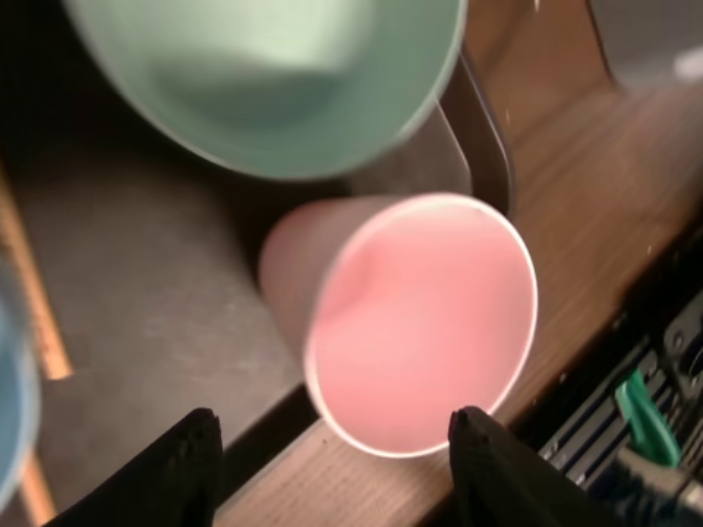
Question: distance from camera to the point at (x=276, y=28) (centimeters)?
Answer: 17.8 centimeters.

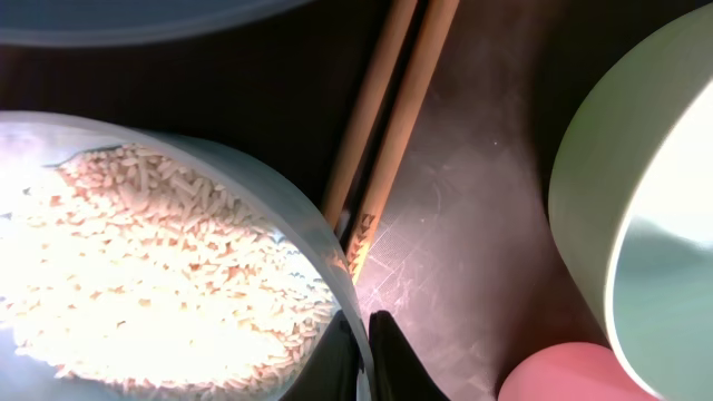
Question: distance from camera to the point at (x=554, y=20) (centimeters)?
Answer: 10.3 centimeters.

